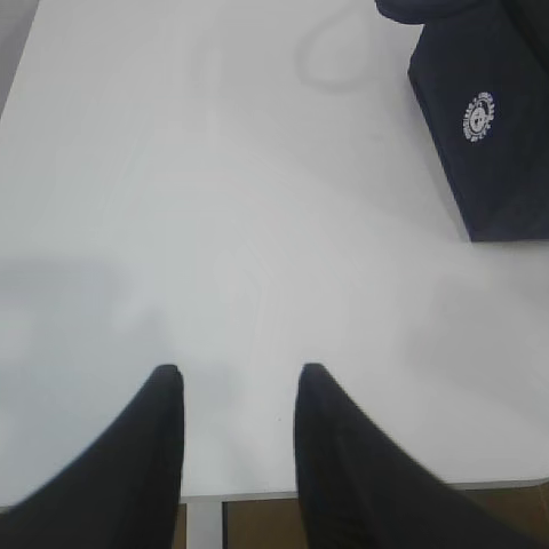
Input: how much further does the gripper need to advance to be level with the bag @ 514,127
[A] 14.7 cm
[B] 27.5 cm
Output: B
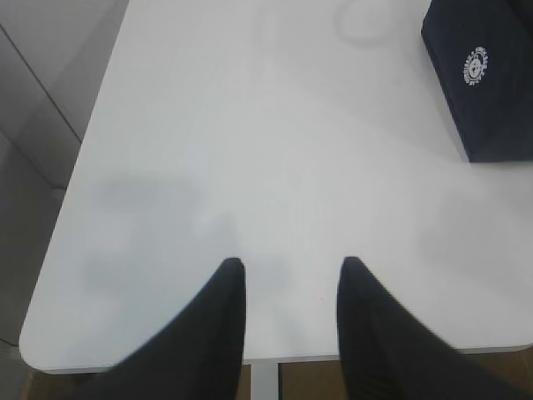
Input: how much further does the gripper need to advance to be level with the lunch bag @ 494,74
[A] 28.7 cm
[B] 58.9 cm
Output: A
